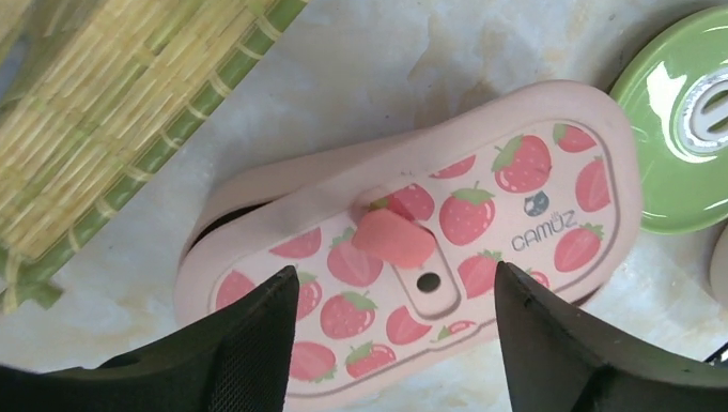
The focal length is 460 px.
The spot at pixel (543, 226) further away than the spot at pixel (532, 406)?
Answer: Yes.
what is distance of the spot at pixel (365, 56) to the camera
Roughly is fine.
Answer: 20cm.
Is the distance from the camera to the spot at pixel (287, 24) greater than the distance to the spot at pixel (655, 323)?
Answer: No.
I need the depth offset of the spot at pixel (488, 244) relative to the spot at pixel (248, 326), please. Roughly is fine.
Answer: 8cm.
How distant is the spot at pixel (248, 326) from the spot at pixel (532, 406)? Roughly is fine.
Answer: 7cm.
